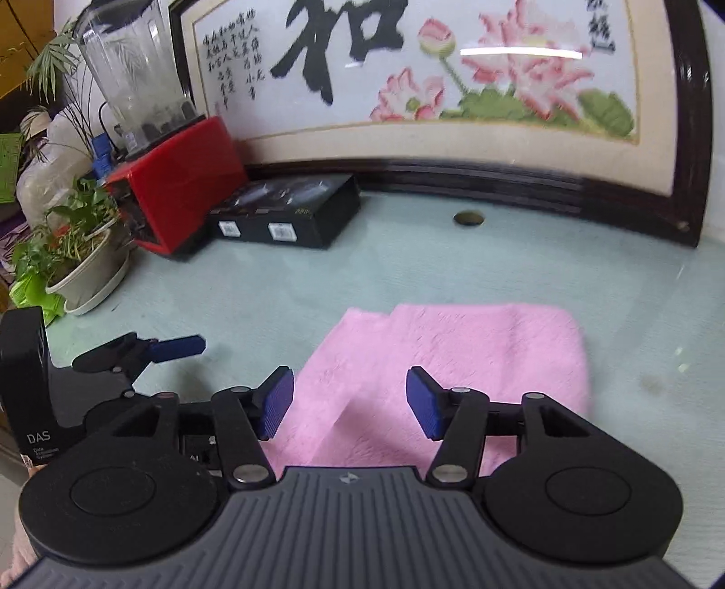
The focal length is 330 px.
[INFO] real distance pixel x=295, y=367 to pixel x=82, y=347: 0.382 m
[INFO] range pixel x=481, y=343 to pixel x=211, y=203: 0.431 m
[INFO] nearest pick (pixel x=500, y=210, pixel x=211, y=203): Pixel x=500, y=210
